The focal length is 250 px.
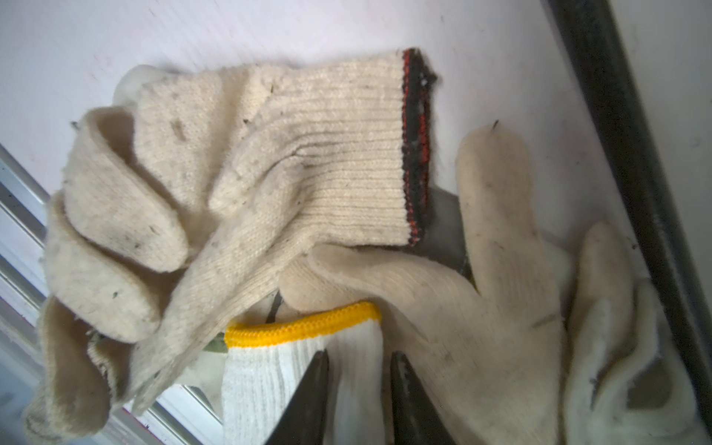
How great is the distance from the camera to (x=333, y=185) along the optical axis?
9.8 cm

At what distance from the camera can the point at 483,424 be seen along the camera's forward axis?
0.098 m

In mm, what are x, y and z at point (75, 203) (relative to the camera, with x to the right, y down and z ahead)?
(-93, -5, 82)

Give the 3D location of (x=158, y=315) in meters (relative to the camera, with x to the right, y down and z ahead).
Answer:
(-0.074, 0.033, 0.093)

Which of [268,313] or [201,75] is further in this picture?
[268,313]

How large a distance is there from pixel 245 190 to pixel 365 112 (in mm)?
51

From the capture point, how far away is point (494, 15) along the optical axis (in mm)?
95

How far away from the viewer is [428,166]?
0.332 feet

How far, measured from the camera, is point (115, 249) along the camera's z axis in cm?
8.6

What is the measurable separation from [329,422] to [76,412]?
0.091 m

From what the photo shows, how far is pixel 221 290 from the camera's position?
0.303ft

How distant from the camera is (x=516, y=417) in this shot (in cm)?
9.9

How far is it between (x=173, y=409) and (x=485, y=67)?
0.757 feet

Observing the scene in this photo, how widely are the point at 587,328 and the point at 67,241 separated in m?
0.189

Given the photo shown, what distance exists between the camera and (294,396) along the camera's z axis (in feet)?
0.237

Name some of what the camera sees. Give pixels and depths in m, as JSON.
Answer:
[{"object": "white knit yellow-cuffed glove", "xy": [265, 381], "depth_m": 0.097}, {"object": "beige knit glove", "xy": [269, 154], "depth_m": 0.086}]
